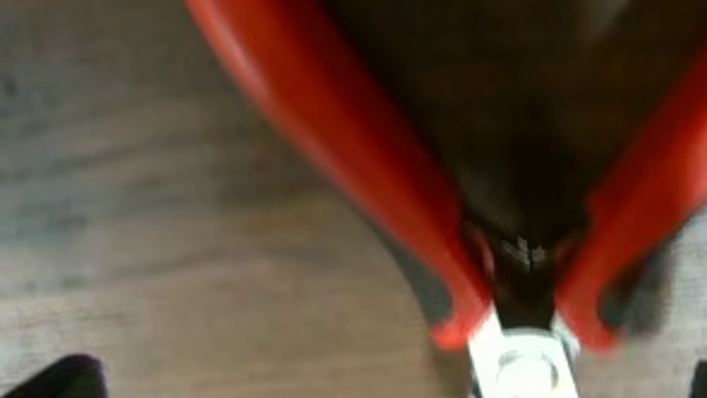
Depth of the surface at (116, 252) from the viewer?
11.6 centimeters
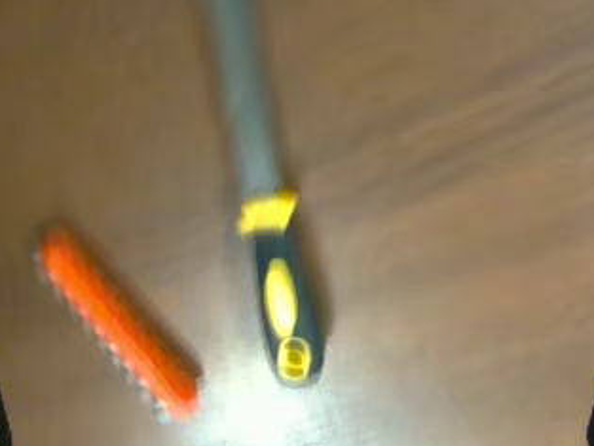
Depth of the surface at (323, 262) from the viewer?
30.9 centimeters
